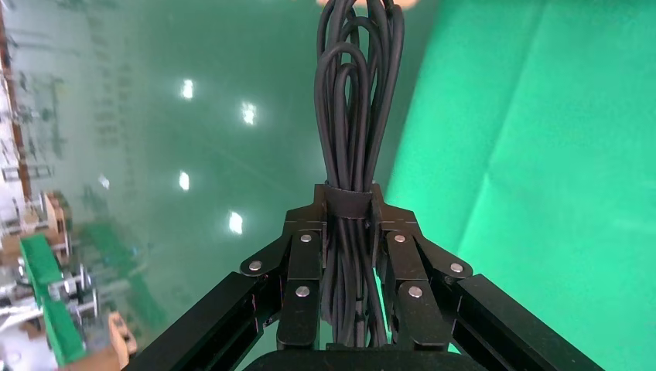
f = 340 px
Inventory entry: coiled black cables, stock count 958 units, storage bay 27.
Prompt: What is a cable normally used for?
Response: Carrying power or data

Prompt: From where this photo was taken, how far away is the strap near <349, 203>? Reply in plain English.
Response: The camera is 14.7 centimetres from the strap near <349, 203>.

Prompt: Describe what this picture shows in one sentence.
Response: A black gripper holds a bundled dark cable, with a glossy green surface on the left and a bright green sheet on the right.

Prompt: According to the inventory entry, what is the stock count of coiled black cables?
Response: The stock count is 958 units.

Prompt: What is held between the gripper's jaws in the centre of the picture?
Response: A bundle of black cable

Prompt: The point at <543, 178> and the strap near <349, 203>: distance? Reply in plain English.
Response: About 25.4 centimetres apart.

